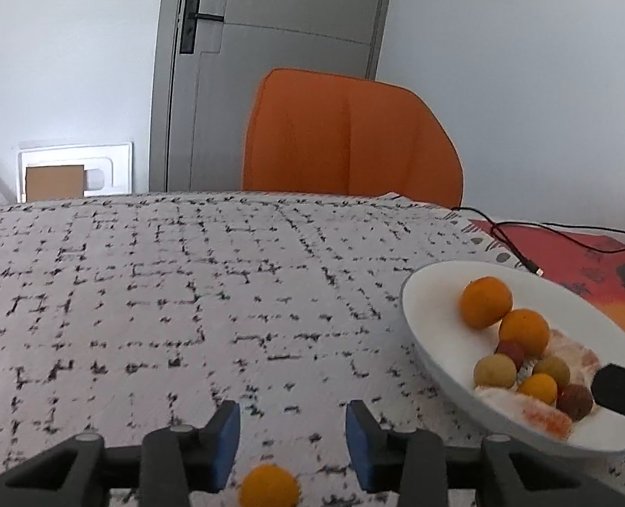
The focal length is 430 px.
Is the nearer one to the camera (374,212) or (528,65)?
(374,212)

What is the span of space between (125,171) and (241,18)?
0.73m

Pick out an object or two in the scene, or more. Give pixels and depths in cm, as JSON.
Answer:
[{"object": "small orange", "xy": [270, 493], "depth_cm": 14.7}, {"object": "orange chair", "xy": [351, 142], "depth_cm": 82.6}]

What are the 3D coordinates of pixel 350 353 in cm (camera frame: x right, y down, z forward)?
(2.4, 6.3, 26.5)

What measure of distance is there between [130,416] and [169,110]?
1519 mm

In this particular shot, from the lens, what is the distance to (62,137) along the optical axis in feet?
4.58

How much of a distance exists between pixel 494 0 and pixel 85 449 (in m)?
1.38

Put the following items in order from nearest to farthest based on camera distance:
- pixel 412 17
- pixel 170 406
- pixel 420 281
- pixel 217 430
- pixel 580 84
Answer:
1. pixel 217 430
2. pixel 170 406
3. pixel 420 281
4. pixel 580 84
5. pixel 412 17

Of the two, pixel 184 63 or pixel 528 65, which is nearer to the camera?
pixel 528 65

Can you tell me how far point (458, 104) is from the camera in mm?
1251

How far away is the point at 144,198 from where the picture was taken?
1.503 ft

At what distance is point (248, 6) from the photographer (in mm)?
1419

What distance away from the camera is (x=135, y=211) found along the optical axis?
42.0cm

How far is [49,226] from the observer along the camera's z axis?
36.4cm

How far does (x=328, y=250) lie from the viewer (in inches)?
15.47

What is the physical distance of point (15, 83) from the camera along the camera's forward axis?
48.51 inches

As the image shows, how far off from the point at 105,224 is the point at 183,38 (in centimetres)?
130.0

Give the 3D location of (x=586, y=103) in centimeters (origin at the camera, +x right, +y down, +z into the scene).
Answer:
(63.1, -36.8, 81.1)
